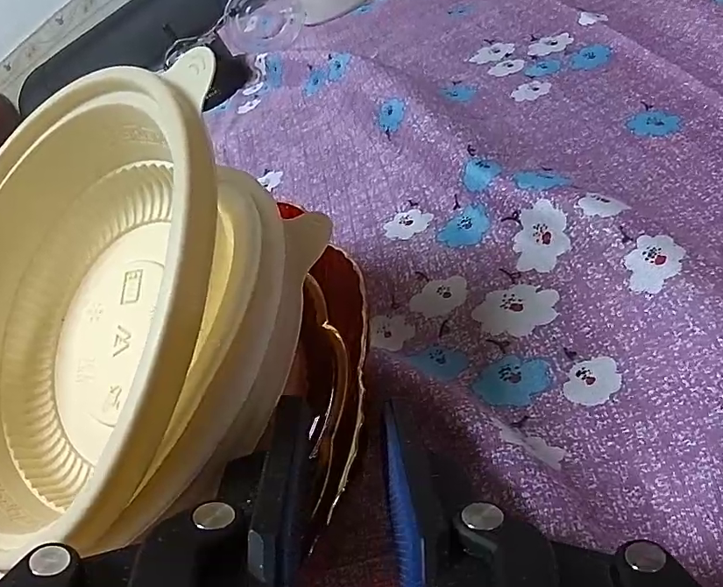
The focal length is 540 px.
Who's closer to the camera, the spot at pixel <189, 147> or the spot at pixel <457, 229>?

the spot at pixel <189, 147>

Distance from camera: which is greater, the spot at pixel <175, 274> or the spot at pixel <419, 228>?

the spot at pixel <419, 228>

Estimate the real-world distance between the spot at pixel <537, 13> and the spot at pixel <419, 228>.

19.2 cm

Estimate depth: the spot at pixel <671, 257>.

14.0 cm

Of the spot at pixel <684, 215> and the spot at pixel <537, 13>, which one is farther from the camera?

the spot at pixel <537, 13>

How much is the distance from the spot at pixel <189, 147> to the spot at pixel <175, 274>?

3.0 cm

